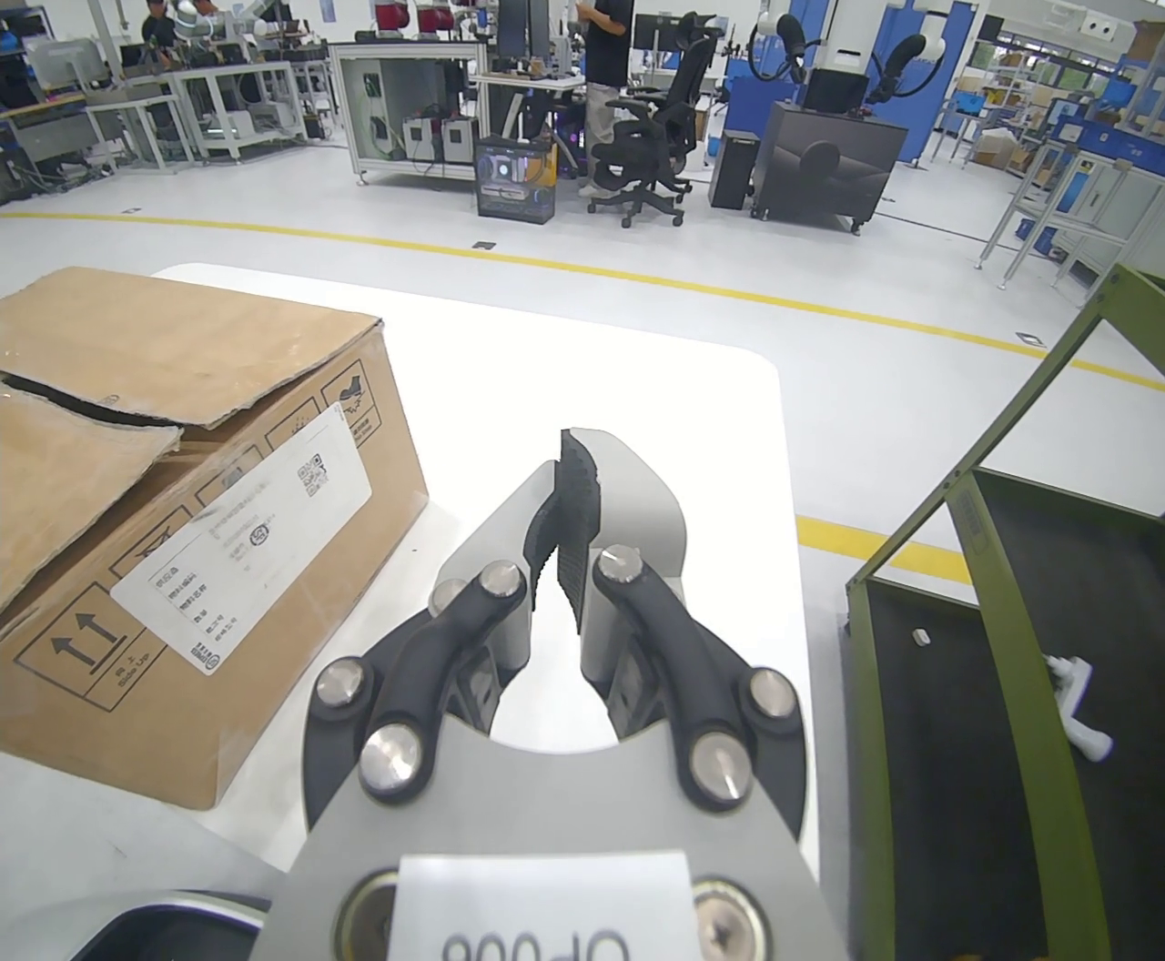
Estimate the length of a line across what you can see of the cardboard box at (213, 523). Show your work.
Real span ≈ 29.5 cm
Edge pixels: (213, 288), (213, 804)
Span in the image = 804 - 288 = 516 px
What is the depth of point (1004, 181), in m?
4.382
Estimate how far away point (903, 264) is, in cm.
249.0
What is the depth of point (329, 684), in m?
0.068
